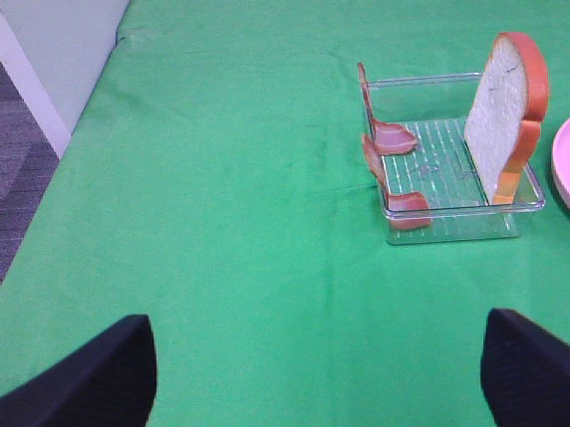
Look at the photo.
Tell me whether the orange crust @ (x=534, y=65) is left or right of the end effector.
Right
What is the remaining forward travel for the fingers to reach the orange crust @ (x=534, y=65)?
About 29.4 centimeters
